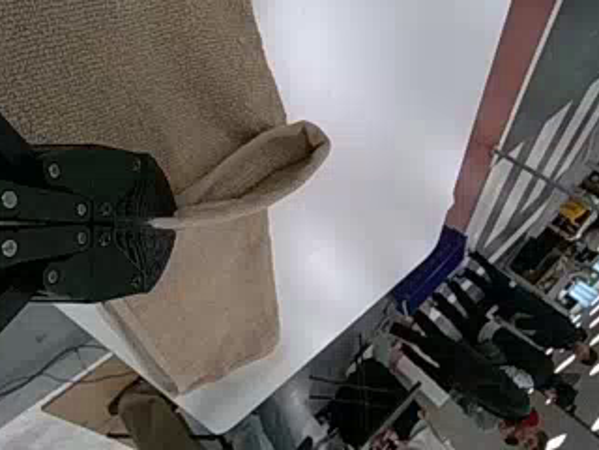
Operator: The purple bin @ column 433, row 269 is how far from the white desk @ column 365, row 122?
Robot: The actual distance between the white desk @ column 365, row 122 and the purple bin @ column 433, row 269 is close to 191 centimetres.
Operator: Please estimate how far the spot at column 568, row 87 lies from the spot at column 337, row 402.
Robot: The direct distance between the spot at column 568, row 87 and the spot at column 337, row 402 works out to 375 centimetres.
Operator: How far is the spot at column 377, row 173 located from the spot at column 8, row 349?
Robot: Measured in 3D, the distance from the spot at column 377, row 173 to the spot at column 8, row 349 is 137 centimetres.
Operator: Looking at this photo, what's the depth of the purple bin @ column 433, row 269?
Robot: Looking through the camera, the purple bin @ column 433, row 269 is about 220 centimetres away.
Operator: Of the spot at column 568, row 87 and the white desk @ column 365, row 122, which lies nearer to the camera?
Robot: Depth-wise, of the spot at column 568, row 87 and the white desk @ column 365, row 122, the nearer is the white desk @ column 365, row 122.
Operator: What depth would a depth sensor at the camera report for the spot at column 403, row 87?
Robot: The spot at column 403, row 87 sits 45 centimetres from the camera.
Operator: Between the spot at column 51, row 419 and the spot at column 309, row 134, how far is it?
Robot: The estimated distance from the spot at column 51, row 419 to the spot at column 309, row 134 is 178 centimetres.
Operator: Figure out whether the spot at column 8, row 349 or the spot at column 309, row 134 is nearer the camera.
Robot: Weighing the spot at column 309, row 134 against the spot at column 8, row 349 for camera distance, the nearer is the spot at column 309, row 134.
